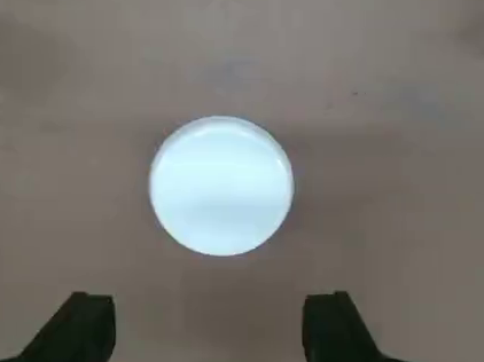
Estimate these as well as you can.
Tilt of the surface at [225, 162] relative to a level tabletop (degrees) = 2
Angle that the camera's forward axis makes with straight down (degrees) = 14
